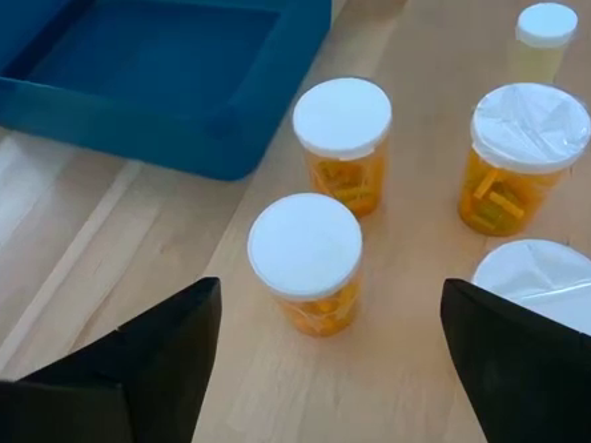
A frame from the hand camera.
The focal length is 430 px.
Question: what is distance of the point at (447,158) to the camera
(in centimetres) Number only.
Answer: 26.3

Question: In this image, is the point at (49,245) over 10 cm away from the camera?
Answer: Yep.

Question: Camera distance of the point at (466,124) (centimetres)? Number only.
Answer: 27.5

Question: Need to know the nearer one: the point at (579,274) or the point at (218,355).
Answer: point at (579,274)

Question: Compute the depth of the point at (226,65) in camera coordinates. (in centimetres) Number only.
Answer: 33.8

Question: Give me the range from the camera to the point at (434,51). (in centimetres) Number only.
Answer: 31.5

